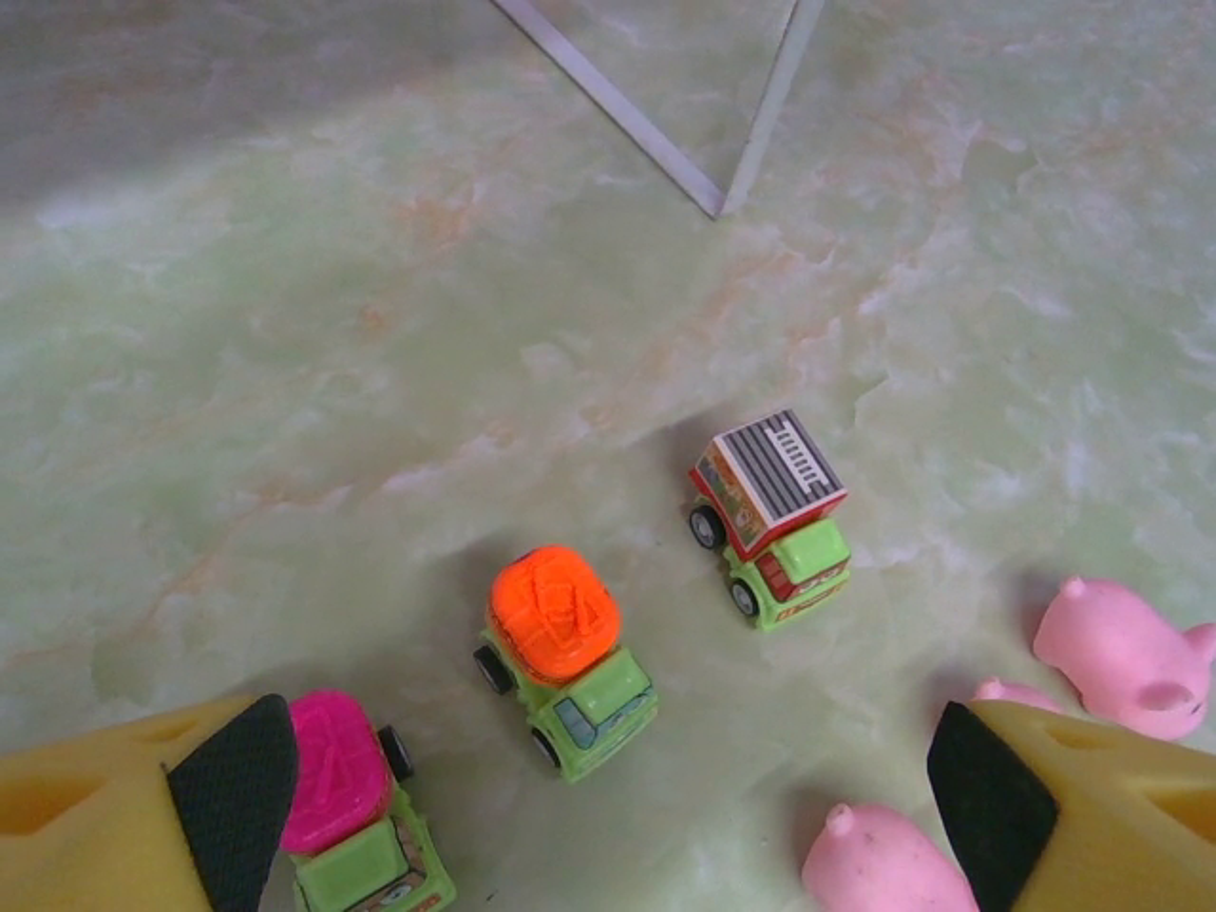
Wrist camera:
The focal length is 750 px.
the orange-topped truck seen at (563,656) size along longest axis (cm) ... 5
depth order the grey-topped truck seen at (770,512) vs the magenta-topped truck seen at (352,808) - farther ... grey-topped truck
